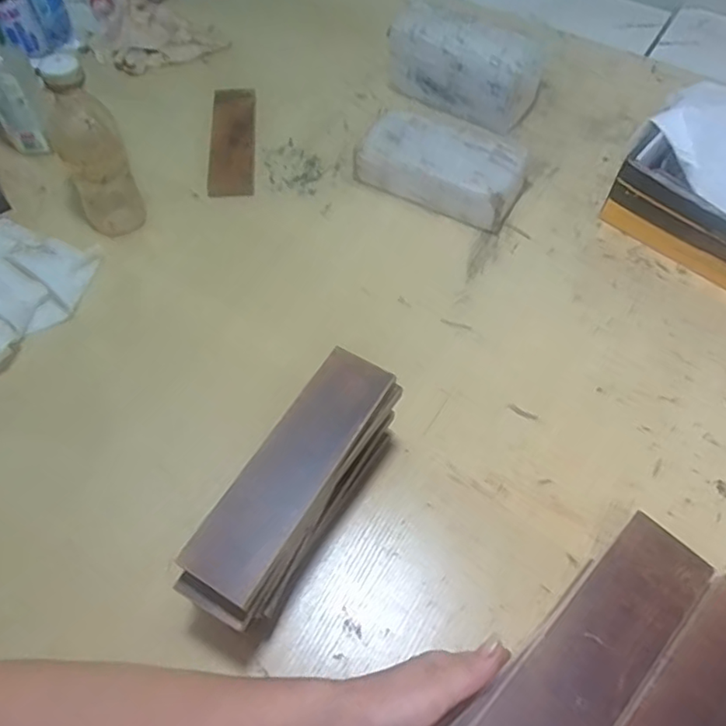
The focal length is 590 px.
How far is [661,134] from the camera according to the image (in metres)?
0.709

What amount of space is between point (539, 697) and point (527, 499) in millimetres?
227

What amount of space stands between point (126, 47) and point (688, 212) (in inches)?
33.97

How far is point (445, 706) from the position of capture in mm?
367

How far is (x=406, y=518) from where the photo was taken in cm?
56.0

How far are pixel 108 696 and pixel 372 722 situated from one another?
15.5cm

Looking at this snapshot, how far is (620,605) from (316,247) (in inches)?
20.81

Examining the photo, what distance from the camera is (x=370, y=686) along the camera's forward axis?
38.0cm

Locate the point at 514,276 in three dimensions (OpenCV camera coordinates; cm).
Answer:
(18.6, -10.6, 72.2)

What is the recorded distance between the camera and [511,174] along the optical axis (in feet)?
2.398

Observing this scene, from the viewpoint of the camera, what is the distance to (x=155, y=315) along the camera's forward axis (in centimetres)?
73.3

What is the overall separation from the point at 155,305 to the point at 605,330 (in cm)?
54.4

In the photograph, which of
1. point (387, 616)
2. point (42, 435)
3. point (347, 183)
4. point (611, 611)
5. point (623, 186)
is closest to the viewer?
point (611, 611)

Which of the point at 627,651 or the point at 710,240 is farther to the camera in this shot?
the point at 710,240

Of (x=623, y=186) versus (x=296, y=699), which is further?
(x=623, y=186)

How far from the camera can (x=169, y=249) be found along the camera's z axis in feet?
2.477

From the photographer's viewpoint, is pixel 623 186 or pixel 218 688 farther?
pixel 623 186

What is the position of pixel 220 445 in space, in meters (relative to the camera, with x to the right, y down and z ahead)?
(-0.174, 0.101, 0.721)

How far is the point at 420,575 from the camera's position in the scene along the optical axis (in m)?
0.535

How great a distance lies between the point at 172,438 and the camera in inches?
27.38

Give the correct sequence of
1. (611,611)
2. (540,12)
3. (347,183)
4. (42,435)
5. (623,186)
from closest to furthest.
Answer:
(611,611) → (42,435) → (623,186) → (347,183) → (540,12)

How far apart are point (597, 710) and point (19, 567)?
0.601m

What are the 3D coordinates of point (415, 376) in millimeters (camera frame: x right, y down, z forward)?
(57, 15, 635)
